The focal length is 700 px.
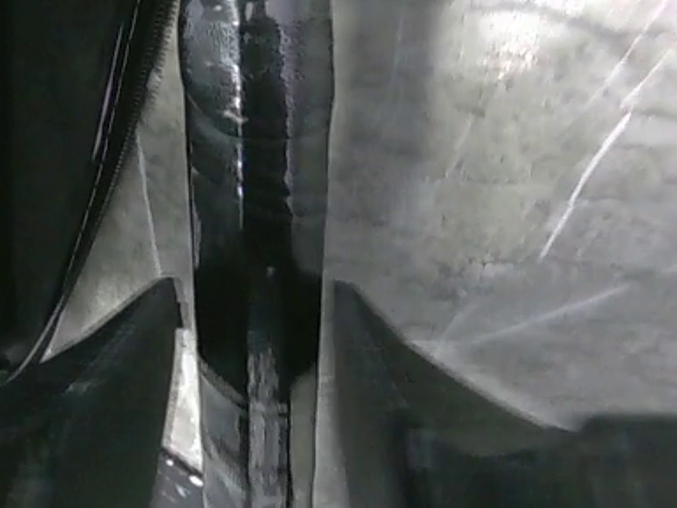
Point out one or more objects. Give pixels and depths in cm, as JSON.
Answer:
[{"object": "racket handle", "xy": [254, 230], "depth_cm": 11.9}]

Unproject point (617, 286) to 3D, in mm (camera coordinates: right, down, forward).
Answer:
(49, 6, 128)

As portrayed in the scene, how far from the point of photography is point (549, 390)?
0.475ft

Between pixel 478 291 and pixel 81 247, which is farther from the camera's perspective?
pixel 81 247

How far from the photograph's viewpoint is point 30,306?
0.712ft

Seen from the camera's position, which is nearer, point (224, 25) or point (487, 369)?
point (224, 25)

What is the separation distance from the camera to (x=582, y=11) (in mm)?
112

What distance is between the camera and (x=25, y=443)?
2.52 inches

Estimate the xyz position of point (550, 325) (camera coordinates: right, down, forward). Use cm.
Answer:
(4.1, 1.4, 13.8)

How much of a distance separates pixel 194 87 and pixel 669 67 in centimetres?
7.4

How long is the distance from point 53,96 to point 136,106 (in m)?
0.029

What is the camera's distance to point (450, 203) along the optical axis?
0.140 metres

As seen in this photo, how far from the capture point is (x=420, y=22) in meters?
0.127

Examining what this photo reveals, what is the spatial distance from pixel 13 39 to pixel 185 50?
3.89 inches

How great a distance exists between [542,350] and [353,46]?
7.1 centimetres

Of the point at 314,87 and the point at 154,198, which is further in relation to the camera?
the point at 154,198

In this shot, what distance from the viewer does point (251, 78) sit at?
0.106 m

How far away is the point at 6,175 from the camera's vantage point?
193 mm
